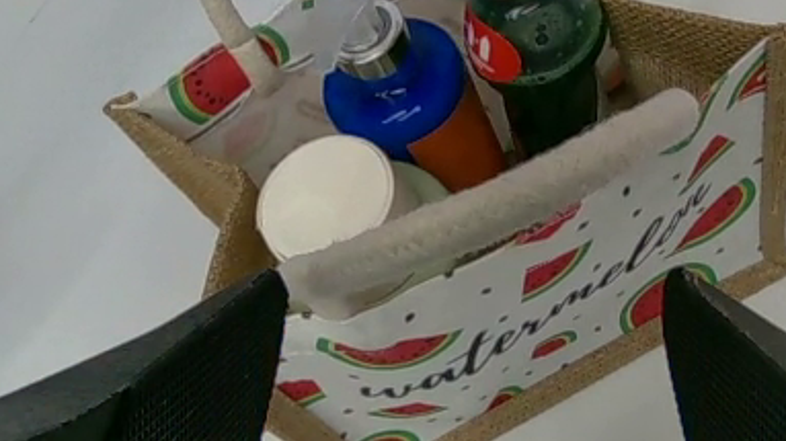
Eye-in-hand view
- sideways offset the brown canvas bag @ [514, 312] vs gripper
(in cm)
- right 1.2 cm
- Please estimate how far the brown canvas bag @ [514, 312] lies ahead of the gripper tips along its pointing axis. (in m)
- 0.057 m
